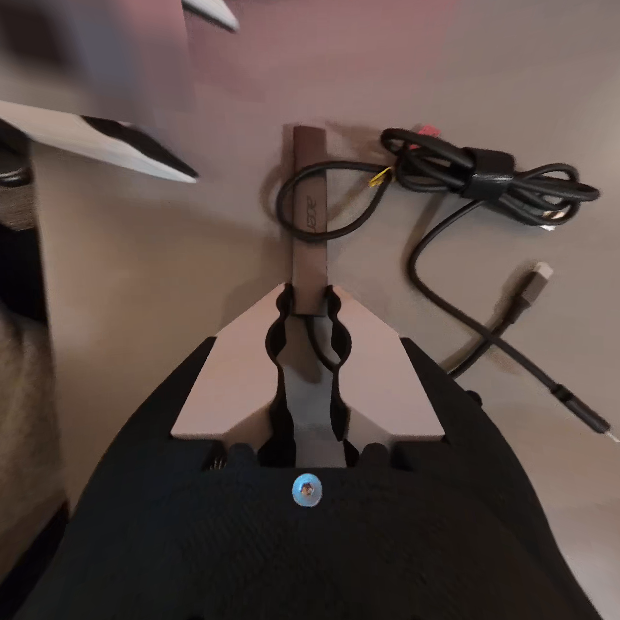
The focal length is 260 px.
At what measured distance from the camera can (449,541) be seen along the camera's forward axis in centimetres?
4.4

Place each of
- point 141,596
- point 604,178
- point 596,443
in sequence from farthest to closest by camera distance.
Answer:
point 604,178 > point 596,443 > point 141,596

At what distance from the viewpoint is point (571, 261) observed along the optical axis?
0.563 feet

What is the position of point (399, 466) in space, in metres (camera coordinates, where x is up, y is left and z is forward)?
(-0.038, -0.022, 0.063)

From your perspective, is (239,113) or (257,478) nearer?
(257,478)

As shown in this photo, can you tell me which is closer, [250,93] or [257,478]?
[257,478]

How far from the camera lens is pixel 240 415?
2.68 inches

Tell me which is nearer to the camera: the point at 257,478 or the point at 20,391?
the point at 257,478

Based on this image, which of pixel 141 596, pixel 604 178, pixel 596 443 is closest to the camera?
pixel 141 596

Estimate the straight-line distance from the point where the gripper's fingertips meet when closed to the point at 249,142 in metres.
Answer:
0.106

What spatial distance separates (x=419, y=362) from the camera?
8.4 cm

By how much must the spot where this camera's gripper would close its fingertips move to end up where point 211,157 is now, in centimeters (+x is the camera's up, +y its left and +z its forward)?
(8.5, 6.3, 1.4)

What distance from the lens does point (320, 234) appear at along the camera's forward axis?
5.92 inches

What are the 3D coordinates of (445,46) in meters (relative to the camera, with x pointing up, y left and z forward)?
(0.197, -0.101, 0.194)

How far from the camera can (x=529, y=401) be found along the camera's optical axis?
15.5 cm

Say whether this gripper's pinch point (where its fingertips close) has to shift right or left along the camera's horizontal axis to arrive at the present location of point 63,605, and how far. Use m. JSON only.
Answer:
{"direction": "left", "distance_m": 0.036}

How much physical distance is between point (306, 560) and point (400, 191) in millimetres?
186

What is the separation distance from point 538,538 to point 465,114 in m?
0.238

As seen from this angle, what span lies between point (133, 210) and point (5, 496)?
21.1 centimetres

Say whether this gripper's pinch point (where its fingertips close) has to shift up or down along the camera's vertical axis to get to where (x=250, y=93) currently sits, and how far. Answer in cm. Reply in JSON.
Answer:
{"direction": "up", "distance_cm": 13.4}

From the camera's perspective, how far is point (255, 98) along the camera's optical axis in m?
0.177

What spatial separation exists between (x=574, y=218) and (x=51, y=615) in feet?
0.919

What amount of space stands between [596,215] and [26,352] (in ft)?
1.389

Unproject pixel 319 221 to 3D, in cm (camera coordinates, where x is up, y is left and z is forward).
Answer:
(5.4, -0.6, 15.9)

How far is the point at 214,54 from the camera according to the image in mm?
180

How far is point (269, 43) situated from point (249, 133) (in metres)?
0.074

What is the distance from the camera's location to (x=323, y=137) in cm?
17.0
